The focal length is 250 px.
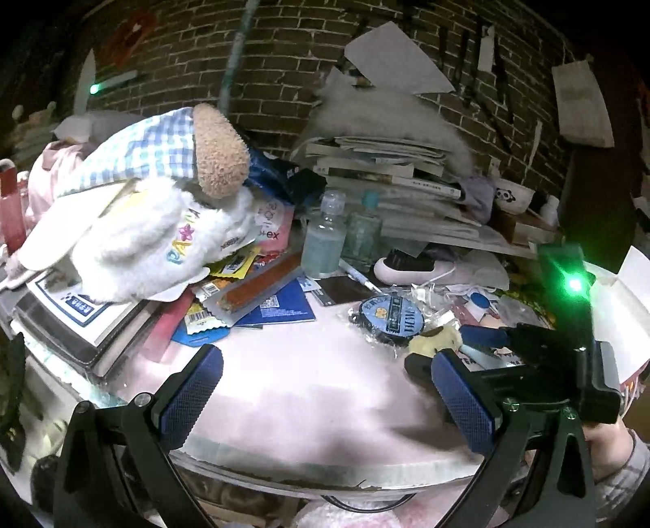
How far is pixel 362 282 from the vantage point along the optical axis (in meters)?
0.32

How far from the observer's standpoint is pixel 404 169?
0.37 metres

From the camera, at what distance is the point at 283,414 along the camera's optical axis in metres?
0.15

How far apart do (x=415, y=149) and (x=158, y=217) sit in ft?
1.25

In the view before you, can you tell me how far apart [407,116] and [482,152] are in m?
0.35

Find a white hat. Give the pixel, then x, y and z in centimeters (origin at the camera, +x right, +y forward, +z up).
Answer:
(163, 228), at (-11.2, 14.5, 3.4)

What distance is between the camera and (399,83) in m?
0.51

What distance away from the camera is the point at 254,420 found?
5.61 inches

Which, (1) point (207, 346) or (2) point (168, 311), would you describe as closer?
(1) point (207, 346)

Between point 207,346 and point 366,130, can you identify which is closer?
point 207,346

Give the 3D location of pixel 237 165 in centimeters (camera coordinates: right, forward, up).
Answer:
(-7.3, 18.6, 9.4)

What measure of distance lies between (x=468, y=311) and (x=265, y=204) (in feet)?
0.96

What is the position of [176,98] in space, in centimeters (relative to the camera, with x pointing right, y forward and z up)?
(-47.0, 53.7, 56.7)

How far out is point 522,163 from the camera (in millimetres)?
565

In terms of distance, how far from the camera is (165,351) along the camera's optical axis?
0.17 m

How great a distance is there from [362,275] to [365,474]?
0.24 m

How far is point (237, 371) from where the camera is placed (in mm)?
174

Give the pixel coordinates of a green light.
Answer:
[575,284]

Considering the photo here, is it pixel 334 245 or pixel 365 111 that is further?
pixel 365 111

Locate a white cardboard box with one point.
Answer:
(618, 309)
